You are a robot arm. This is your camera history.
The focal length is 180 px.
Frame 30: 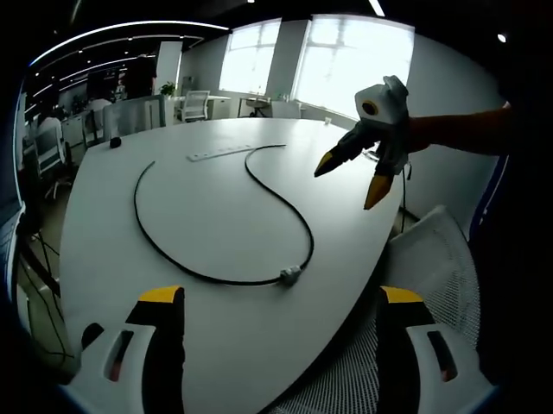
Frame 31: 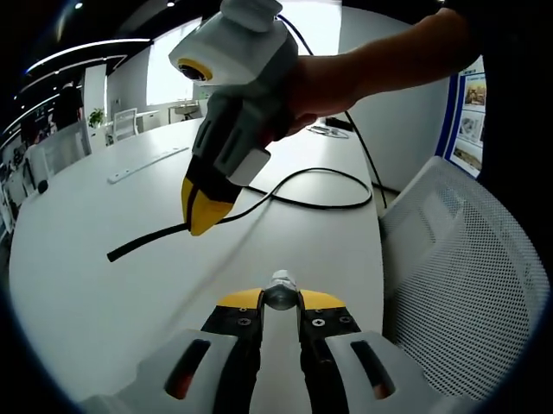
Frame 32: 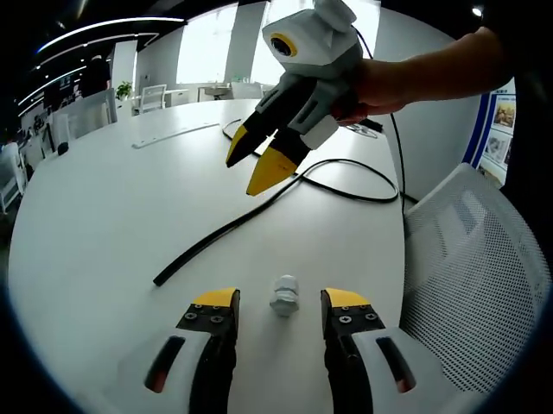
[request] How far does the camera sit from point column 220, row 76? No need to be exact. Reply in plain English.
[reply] 266 centimetres.
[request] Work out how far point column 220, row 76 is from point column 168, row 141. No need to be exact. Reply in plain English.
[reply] Estimated: 339 centimetres.
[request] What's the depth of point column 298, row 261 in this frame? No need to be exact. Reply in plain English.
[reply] About 18 centimetres from the camera.
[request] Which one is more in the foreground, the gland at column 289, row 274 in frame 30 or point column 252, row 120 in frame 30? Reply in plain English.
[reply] Going with the gland at column 289, row 274 in frame 30.
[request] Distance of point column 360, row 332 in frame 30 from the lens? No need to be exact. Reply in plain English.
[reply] I'd say 20 centimetres.
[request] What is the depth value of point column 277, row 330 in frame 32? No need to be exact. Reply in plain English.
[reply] Somewhere near 12 centimetres.
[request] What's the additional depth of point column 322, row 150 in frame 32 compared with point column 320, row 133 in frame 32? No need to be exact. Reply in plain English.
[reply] About 33 centimetres.
